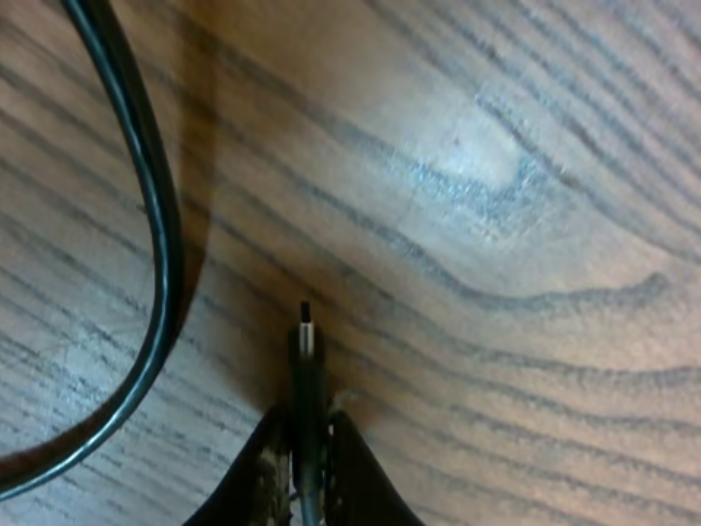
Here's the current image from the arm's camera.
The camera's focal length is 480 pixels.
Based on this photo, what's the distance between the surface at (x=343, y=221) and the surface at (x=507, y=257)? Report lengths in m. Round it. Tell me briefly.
The distance is about 0.03 metres.
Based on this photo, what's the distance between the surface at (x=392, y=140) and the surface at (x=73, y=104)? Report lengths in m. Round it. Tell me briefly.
The distance is about 0.05 metres.
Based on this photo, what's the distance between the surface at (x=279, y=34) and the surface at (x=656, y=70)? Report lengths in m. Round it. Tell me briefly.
The distance is about 0.06 metres.
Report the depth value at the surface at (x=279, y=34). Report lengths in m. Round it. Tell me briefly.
Depth: 0.07 metres.
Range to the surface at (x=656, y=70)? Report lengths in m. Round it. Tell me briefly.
About 0.08 metres.
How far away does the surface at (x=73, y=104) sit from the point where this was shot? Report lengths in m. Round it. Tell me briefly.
The depth is 0.07 metres.
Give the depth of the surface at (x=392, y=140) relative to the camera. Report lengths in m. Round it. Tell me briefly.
It's 0.08 metres away.
